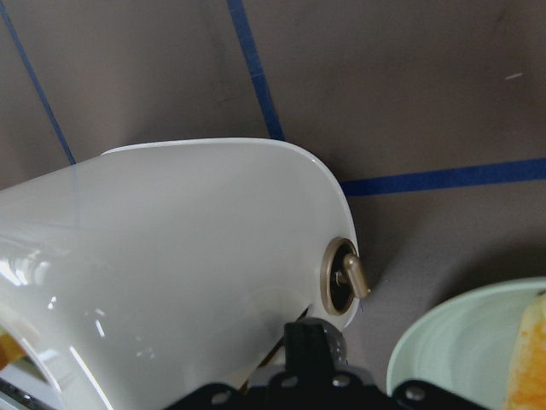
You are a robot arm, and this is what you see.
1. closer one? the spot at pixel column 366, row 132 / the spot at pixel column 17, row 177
The spot at pixel column 366, row 132 is nearer the lens.
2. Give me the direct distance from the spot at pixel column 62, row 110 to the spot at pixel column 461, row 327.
My estimate is 36.1 cm.
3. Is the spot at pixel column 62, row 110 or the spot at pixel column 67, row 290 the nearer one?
The spot at pixel column 67, row 290 is in front.
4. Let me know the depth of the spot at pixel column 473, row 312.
20.8 cm, roughly.
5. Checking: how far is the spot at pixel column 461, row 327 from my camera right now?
21.7 cm.
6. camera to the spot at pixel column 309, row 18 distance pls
It's about 20.0 cm away.
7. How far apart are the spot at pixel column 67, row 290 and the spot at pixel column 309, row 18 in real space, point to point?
Around 16.5 cm, point to point.
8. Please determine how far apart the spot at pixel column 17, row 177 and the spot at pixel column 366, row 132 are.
Roughly 44.2 cm in a straight line.
